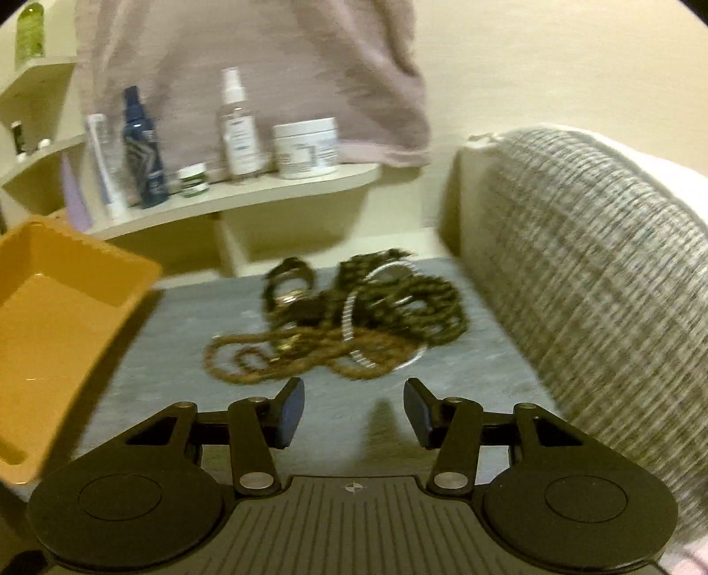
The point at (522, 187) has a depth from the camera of 22.5 cm.
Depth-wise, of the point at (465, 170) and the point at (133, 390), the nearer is the point at (133, 390).
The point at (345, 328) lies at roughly 24.0 cm from the camera.
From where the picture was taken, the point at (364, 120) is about 33.0 cm away.
